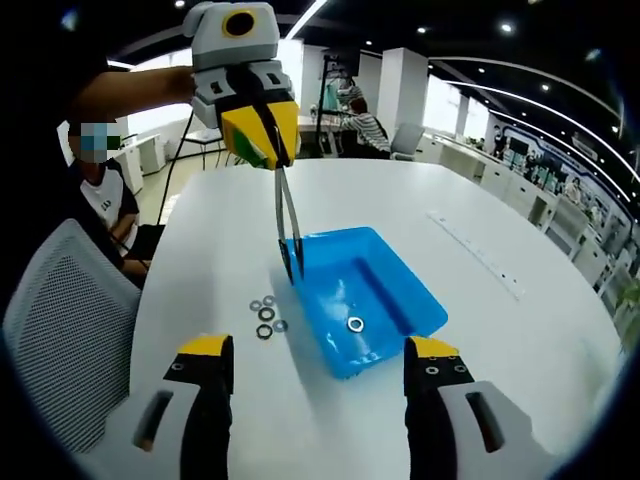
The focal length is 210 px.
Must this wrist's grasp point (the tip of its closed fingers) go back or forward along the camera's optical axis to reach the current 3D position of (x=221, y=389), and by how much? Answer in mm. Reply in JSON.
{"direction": "back", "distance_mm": 43}

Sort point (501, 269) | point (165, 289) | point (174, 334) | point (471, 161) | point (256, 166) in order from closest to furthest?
point (256, 166), point (174, 334), point (165, 289), point (501, 269), point (471, 161)

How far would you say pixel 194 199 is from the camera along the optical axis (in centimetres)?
44.4

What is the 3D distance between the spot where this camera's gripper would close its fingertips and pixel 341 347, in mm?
86

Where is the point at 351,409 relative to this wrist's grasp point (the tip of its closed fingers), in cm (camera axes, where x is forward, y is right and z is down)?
(2.0, 2.2, 8.6)

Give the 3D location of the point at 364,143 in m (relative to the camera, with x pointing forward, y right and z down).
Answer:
(2.027, 0.450, -1.068)

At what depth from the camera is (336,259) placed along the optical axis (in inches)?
11.58

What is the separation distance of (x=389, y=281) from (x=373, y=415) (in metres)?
0.161

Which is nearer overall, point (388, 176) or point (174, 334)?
point (174, 334)

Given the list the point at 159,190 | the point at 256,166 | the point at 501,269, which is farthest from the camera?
the point at 159,190

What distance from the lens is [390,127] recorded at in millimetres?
3503

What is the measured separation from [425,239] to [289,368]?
1.074ft

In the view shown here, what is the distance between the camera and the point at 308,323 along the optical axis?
22.1 cm

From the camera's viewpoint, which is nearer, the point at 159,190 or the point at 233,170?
the point at 233,170

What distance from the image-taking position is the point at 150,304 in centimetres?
20.4

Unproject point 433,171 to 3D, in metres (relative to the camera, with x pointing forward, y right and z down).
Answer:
(0.827, 0.508, -0.332)

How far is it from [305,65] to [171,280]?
453.8cm

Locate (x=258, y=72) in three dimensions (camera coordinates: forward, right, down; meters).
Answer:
(0.126, -0.052, -0.142)

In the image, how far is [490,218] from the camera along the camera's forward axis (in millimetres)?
499

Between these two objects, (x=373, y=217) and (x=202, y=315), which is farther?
(x=373, y=217)

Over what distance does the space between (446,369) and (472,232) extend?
444mm

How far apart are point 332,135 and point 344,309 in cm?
230.1

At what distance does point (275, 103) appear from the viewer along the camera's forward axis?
4.42 inches

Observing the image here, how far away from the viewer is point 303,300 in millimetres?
227

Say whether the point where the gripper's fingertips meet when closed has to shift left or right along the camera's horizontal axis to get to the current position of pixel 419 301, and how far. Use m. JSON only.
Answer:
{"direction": "right", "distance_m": 0.101}

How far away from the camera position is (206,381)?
84mm

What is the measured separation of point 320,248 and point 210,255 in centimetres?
17.2
